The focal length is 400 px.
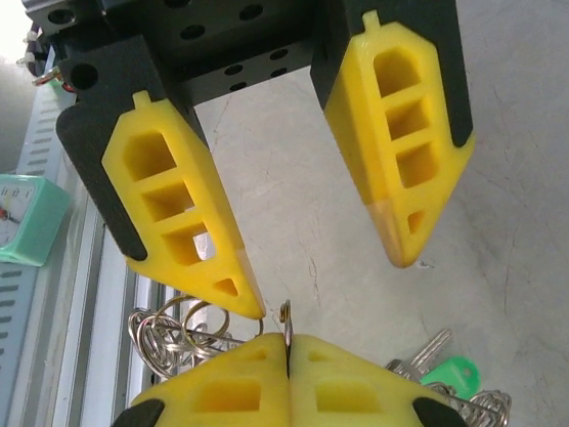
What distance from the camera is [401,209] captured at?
0.333 feet

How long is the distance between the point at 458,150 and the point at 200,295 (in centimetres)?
7.5

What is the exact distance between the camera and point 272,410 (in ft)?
0.20

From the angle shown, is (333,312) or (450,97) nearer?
(450,97)

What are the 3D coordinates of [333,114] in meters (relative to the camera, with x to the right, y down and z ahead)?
(0.016, -0.032, 0.130)

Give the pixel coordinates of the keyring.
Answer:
(169, 333)

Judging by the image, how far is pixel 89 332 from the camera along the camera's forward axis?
272 mm

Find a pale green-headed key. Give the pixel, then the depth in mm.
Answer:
(450, 375), 226 mm

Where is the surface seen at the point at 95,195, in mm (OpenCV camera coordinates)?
(-44, -4, 93)

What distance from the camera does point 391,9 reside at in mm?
90

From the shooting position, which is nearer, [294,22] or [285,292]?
[294,22]

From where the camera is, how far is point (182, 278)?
0.10 metres

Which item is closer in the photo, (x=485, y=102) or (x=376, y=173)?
(x=376, y=173)

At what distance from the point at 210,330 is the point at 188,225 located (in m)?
0.18

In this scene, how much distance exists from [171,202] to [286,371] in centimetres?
5.2

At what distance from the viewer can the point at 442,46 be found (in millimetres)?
94

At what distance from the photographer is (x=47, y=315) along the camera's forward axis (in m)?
0.28

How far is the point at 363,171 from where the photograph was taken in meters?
0.11

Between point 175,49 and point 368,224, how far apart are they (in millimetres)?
199
